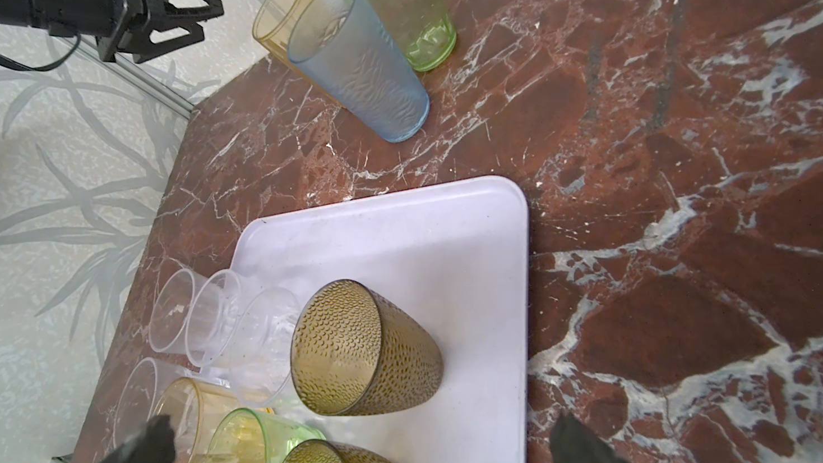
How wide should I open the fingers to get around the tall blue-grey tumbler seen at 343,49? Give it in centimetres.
I'd put it at 7.5 centimetres.
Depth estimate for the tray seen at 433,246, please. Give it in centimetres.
About 33.5 centimetres from the camera.
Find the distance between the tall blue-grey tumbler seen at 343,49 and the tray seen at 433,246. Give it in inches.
Approximately 6.8 inches.
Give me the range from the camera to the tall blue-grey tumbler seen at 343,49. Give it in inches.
Depth: 12.3 inches.
